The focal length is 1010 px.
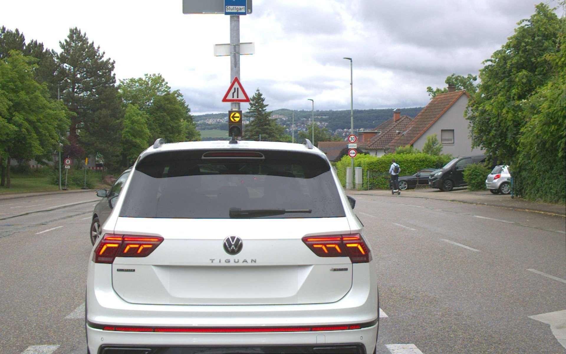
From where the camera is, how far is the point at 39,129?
74539 millimetres

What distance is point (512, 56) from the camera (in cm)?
4165

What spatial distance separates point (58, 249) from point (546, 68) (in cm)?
2755

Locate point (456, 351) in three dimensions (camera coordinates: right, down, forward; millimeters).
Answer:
(1429, 1437, 8213)

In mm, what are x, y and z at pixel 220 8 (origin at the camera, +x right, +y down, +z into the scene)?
(-1731, -4689, 28878)

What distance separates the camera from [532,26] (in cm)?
4239

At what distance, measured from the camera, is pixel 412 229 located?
23.5 m

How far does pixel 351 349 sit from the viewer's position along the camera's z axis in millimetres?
5491

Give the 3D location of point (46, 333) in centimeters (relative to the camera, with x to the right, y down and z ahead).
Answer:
(-210, 143, 905)

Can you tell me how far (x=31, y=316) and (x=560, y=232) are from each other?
16.1m

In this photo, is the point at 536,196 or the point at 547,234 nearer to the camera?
the point at 547,234

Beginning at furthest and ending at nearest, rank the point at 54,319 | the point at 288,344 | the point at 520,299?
1. the point at 520,299
2. the point at 54,319
3. the point at 288,344

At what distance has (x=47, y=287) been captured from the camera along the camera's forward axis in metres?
12.4

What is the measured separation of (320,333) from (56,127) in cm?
7330

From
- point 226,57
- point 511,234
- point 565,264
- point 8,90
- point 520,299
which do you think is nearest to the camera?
point 520,299

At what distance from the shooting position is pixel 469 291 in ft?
39.2

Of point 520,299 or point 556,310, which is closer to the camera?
point 556,310

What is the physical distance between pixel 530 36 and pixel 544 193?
661cm

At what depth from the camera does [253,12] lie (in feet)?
94.1

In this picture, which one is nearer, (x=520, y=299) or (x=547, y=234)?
(x=520, y=299)

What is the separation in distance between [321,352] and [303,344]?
0.36ft

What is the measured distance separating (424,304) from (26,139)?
67.0 meters

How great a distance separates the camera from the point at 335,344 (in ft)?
18.0
